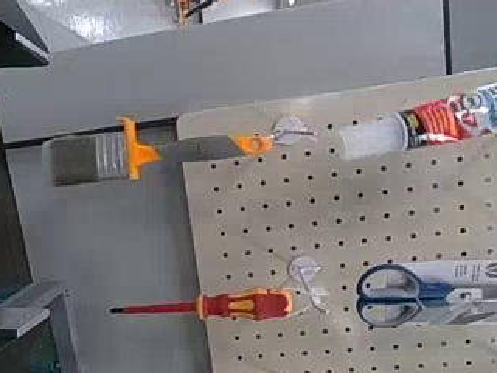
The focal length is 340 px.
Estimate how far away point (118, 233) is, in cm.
47.9
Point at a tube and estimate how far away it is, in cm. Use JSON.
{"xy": [494, 109], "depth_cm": 29.3}
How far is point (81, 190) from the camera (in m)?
0.476
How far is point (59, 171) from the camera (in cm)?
34.1
